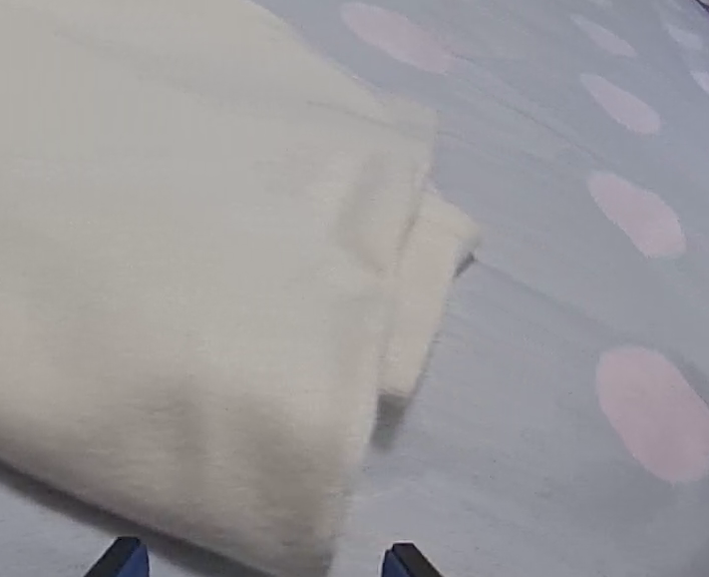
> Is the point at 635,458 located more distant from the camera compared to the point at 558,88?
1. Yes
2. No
2
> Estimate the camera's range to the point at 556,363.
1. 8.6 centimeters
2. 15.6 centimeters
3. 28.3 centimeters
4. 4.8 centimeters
3
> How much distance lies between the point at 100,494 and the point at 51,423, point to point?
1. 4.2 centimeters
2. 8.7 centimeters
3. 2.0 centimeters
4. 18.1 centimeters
3
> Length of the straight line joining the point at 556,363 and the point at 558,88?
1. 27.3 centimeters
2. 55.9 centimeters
1
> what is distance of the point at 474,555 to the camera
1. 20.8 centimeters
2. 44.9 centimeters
1
